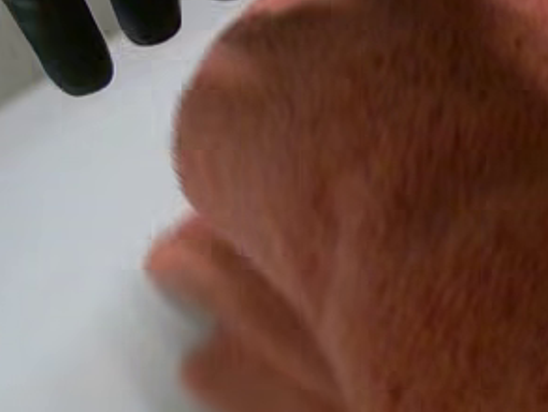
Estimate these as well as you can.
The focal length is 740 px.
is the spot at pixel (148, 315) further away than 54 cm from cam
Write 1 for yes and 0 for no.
0
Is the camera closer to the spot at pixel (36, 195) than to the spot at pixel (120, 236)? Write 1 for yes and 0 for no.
0
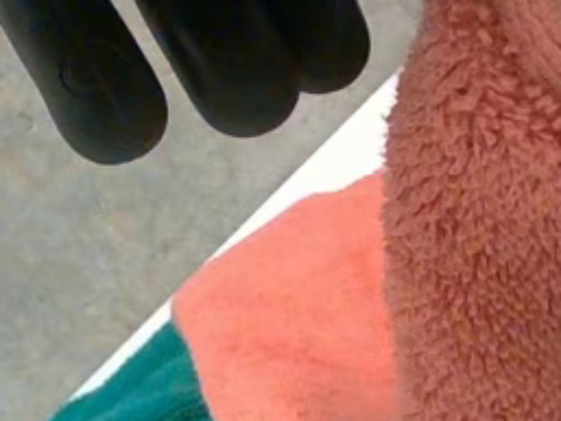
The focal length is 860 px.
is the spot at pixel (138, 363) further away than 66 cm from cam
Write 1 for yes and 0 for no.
0
